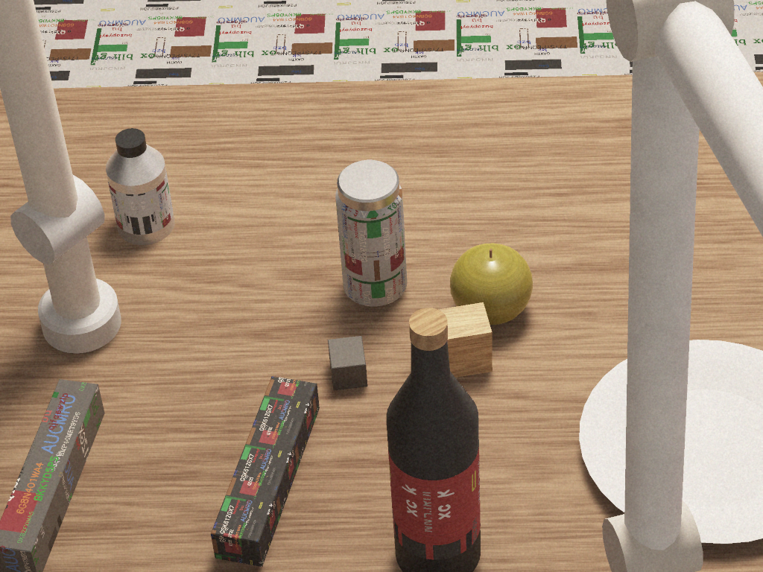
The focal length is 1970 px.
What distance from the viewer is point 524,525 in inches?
69.67

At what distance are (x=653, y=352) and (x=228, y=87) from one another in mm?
934

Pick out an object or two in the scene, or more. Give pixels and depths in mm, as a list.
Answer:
- box (265, 471): 1778 mm
- bottle (434, 458): 1599 mm

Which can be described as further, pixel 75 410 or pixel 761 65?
pixel 761 65

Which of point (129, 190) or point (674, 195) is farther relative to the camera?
point (129, 190)

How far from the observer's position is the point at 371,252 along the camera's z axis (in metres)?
1.902

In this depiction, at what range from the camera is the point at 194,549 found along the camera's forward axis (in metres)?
1.768

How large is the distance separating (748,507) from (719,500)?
2.7 centimetres

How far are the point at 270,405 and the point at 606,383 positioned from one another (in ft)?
1.039

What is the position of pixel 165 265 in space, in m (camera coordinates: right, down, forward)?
(-0.221, -0.021, 2.018)

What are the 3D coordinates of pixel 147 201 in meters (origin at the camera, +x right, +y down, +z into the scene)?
(-0.237, -0.086, 1.998)

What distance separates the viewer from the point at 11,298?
1.996 m

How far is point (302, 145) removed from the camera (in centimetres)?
213.5

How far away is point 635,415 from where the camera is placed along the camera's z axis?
1.441m

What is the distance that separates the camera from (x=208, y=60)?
11.337 ft

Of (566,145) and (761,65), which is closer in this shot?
(566,145)

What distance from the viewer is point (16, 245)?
204.8 centimetres

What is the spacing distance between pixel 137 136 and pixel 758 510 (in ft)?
2.332
